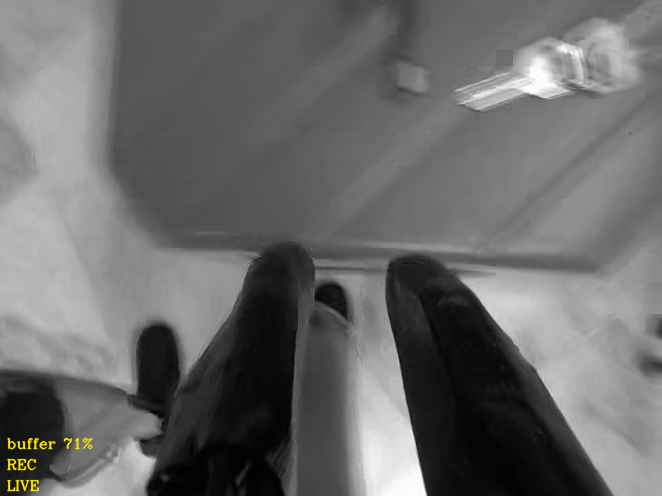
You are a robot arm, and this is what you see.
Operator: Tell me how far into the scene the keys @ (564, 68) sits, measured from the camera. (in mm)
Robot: That's 187 mm.
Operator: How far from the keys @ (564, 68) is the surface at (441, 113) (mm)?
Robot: It comes to 58 mm.
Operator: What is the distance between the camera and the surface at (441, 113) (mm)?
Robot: Looks like 192 mm.
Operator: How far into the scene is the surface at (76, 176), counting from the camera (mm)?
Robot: About 664 mm from the camera.
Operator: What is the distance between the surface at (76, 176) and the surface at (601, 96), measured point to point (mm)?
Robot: 711 mm or so.
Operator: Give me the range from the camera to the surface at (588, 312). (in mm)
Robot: Close to 623 mm.
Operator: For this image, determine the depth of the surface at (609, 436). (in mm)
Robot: Its depth is about 622 mm.
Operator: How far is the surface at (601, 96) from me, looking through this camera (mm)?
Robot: Close to 187 mm.
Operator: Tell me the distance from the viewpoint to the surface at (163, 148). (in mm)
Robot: It's about 203 mm away.
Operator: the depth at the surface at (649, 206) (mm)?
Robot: It's about 190 mm away.
